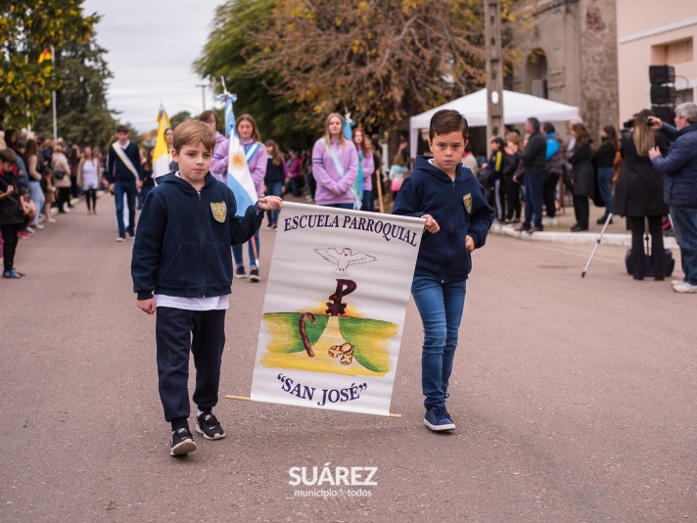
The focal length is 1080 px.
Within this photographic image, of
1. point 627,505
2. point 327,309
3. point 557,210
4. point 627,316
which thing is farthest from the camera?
point 557,210

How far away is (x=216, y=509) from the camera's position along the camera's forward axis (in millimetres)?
4575

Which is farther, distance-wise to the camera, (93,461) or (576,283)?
(576,283)

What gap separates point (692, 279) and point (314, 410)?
659 centimetres

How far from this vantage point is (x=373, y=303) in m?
5.90

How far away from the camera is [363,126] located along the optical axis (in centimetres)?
3407

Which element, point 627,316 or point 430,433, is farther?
point 627,316

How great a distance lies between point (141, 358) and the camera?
26.2ft

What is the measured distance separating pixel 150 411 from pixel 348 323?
1.37 metres

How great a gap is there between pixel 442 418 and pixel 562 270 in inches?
337

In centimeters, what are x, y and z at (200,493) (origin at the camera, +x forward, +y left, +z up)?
(480, 66, -103)

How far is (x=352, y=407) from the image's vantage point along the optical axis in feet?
19.5

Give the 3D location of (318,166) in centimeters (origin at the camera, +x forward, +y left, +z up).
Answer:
(1191, 33, 105)

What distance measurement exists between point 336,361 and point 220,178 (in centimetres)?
670

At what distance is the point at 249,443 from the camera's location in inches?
223

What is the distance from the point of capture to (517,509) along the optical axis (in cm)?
461

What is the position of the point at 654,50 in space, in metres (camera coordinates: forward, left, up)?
(26.92, -7.62, 5.25)

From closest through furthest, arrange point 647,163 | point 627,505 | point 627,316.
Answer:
point 627,505
point 627,316
point 647,163

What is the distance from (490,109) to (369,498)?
18573 millimetres

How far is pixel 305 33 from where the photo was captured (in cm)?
2917

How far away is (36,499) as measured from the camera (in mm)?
4736

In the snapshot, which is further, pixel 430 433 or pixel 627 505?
pixel 430 433

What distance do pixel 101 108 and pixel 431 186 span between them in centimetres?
7130
